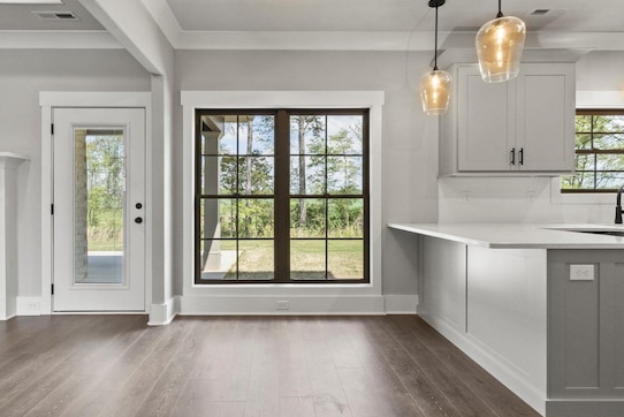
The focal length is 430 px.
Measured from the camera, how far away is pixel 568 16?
152 inches

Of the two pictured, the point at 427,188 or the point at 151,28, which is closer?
the point at 151,28

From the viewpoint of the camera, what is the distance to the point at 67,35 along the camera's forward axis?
13.8 ft

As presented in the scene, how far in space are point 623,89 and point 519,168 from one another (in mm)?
1466

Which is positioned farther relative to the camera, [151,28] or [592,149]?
[592,149]

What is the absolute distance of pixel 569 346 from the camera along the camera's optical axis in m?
2.19

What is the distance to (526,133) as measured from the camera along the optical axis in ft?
12.7

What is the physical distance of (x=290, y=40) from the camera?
4.25 m

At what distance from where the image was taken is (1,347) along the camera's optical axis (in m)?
3.31

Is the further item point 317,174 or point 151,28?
point 317,174

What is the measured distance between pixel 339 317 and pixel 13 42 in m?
4.10

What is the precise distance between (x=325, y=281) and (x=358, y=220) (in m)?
0.70

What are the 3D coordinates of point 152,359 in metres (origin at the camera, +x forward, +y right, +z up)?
(3.05, -1.11, -1.06)

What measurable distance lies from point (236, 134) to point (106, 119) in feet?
4.11

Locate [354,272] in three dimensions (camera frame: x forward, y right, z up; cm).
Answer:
(442, 43, -65)

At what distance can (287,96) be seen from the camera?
4.27 m

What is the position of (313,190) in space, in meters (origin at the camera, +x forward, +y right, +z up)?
(4.41, 0.02, 0.18)

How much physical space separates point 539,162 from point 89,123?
4.26 metres

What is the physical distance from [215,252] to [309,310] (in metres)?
1.11

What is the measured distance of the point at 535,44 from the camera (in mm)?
4256

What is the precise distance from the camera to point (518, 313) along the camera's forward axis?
96.9 inches
